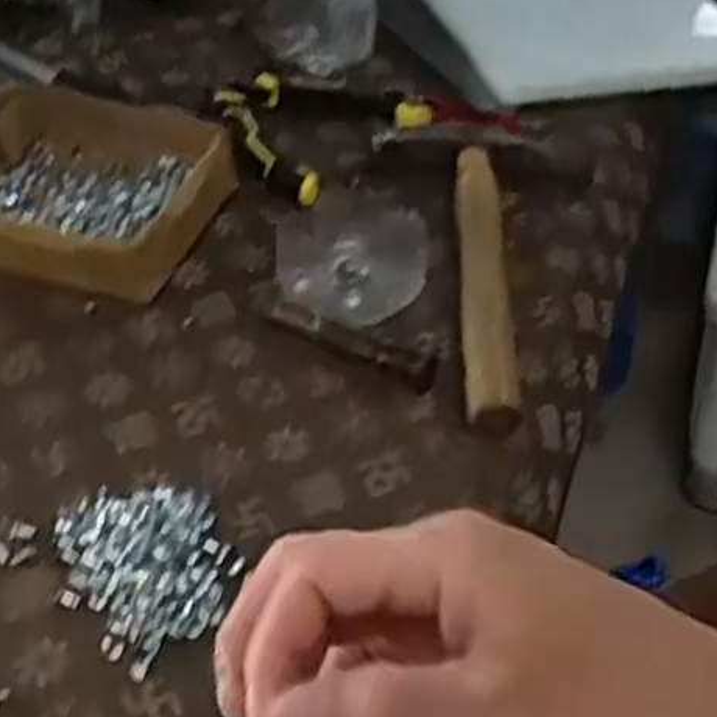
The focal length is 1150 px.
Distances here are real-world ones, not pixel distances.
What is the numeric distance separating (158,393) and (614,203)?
30.4cm

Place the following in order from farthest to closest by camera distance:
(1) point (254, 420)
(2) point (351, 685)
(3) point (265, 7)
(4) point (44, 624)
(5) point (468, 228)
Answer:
(3) point (265, 7) → (5) point (468, 228) → (1) point (254, 420) → (4) point (44, 624) → (2) point (351, 685)

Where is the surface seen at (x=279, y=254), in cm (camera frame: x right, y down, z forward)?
(-4.0, -5.3, 59.7)

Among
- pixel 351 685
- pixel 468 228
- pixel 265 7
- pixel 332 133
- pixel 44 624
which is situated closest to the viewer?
pixel 351 685

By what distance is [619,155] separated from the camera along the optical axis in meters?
0.71

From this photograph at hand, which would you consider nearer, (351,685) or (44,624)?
(351,685)

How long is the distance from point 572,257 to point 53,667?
0.35 m

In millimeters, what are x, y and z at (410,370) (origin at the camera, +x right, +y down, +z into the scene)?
(25, 6, 547)

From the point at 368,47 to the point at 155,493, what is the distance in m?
0.38

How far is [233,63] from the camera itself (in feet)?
2.54

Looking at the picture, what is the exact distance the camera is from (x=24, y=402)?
53.4 centimetres

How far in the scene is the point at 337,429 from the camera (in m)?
0.53

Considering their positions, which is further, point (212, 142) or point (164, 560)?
point (212, 142)

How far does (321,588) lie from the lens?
0.31 metres

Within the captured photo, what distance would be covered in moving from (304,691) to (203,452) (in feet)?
0.74

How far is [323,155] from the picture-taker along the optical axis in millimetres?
690

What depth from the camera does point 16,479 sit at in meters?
0.51

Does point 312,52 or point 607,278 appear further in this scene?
point 312,52

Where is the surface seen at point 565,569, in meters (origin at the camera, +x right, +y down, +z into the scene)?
(0.058, 0.059, 0.316)

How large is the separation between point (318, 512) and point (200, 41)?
0.41m

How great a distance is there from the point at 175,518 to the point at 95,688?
0.266 ft

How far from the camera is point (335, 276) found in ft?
1.94

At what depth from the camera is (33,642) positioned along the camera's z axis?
17.35 inches
